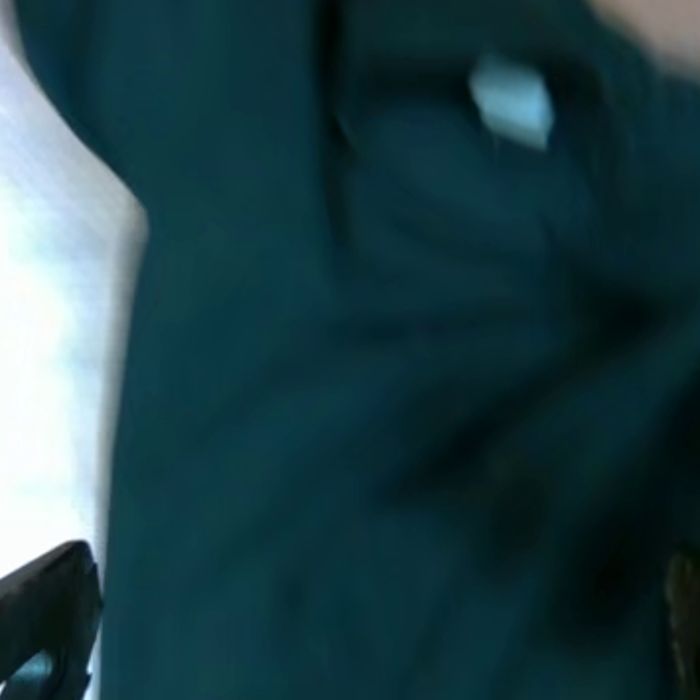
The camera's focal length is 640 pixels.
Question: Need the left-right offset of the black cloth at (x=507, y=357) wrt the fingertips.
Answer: 5 cm right

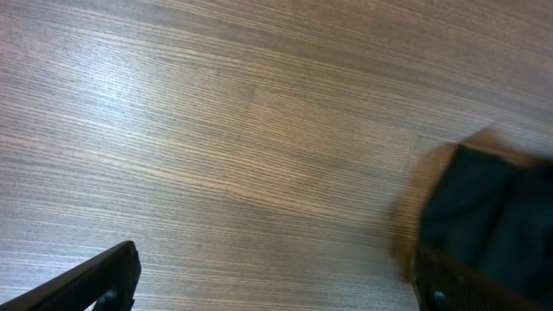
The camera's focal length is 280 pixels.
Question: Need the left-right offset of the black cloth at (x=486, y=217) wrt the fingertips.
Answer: 22 cm right

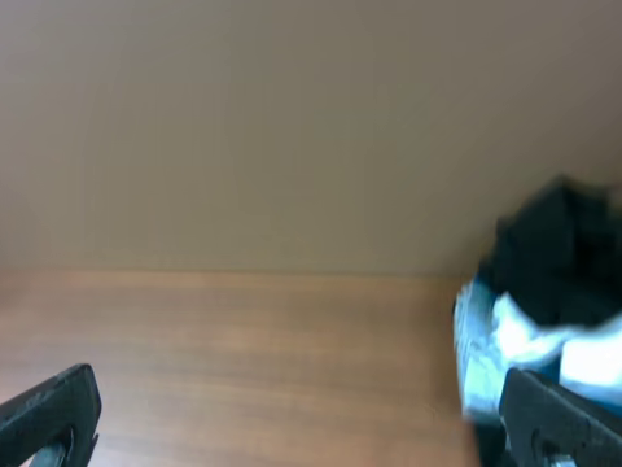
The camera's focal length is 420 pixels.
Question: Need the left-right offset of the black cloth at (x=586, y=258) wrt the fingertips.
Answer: 24 cm right

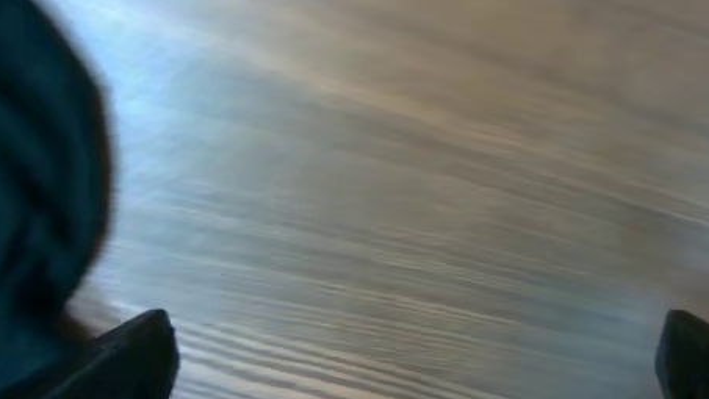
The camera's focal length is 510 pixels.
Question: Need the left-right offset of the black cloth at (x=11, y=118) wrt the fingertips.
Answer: 18 cm left

